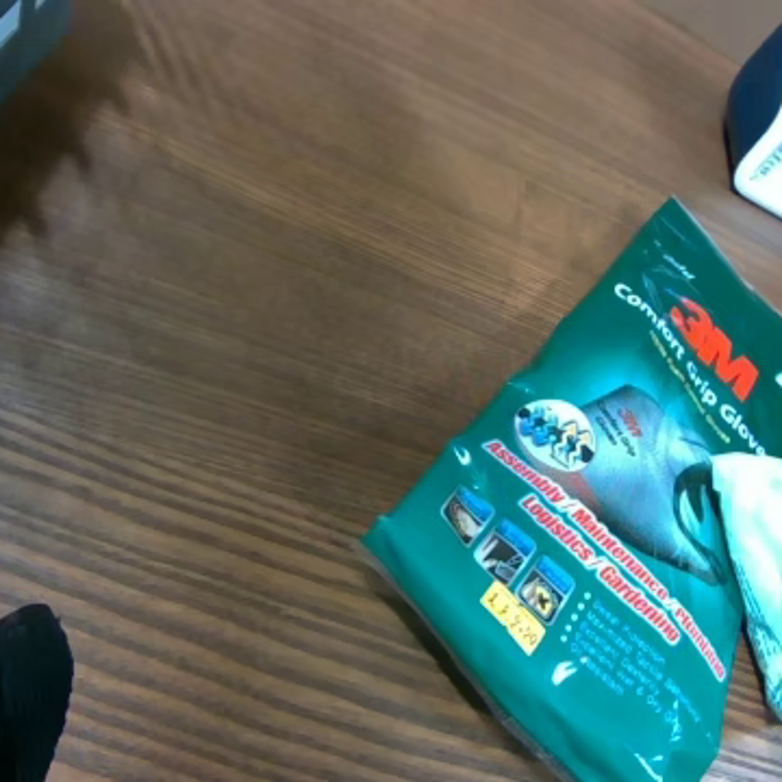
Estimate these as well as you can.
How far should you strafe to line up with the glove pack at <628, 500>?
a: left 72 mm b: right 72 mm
b
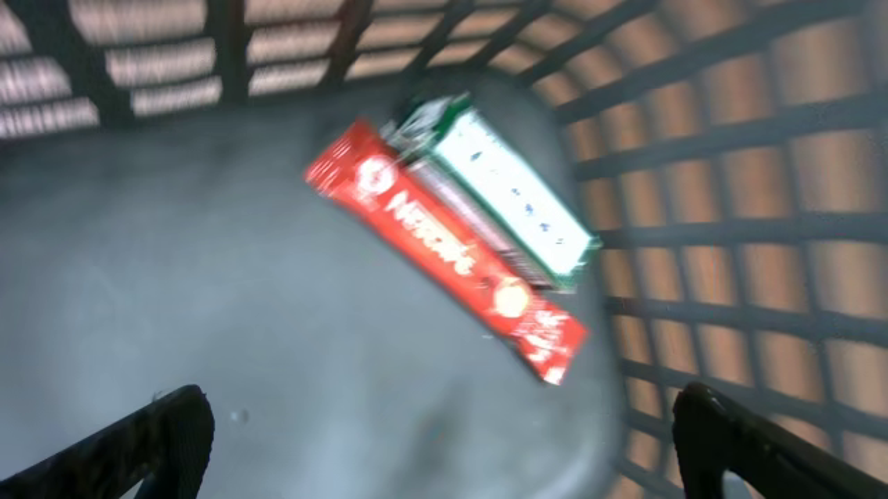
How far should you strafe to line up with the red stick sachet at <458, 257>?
Right 7 mm.
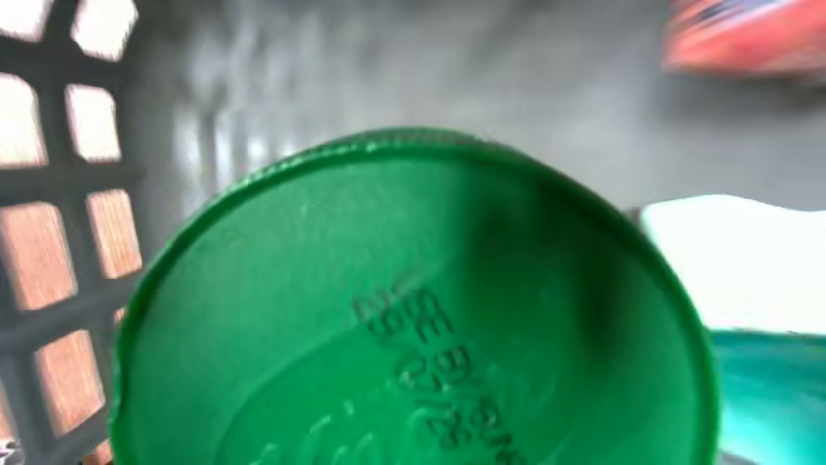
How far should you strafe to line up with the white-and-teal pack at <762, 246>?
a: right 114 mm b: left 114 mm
a
